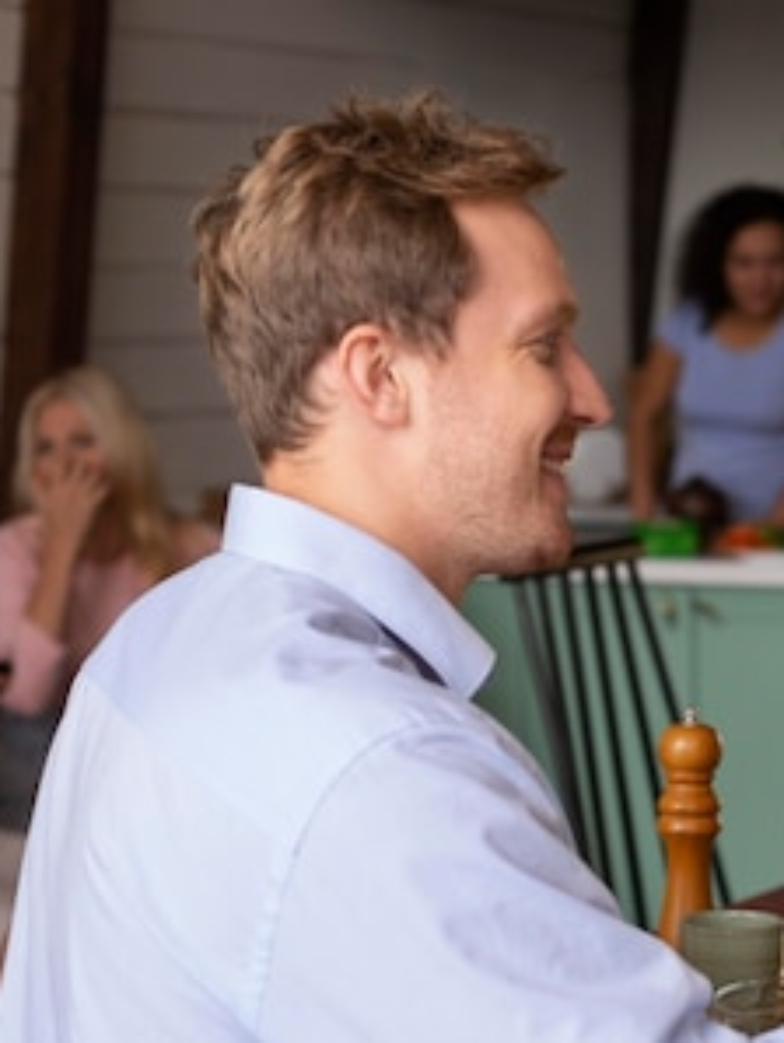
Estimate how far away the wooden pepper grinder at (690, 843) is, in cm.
251.8
